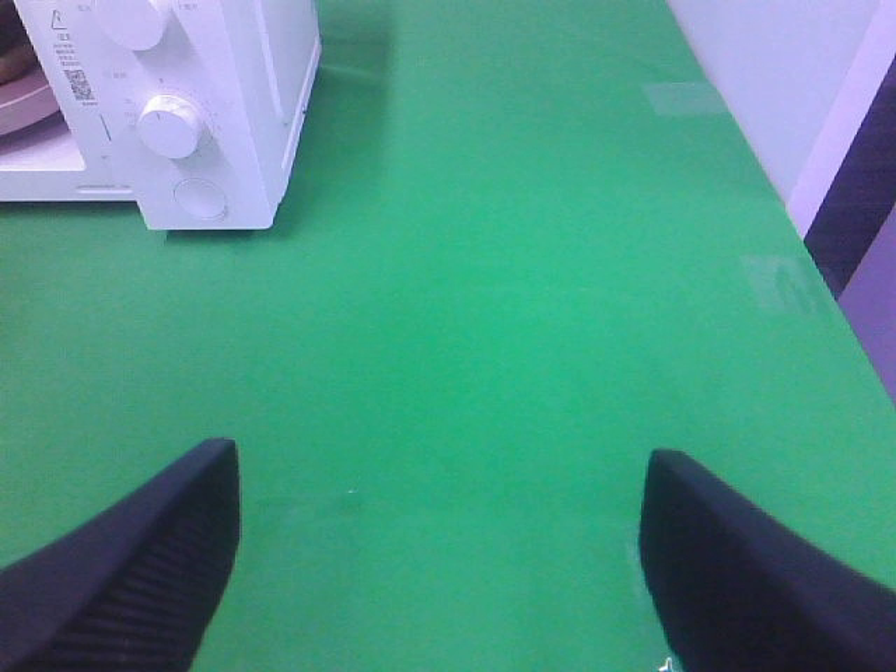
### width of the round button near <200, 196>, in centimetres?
about 3.4 cm

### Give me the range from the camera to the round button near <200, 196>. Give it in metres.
about 0.485 m

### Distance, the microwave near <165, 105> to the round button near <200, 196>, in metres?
about 0.074 m

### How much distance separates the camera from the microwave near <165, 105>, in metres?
about 0.427 m

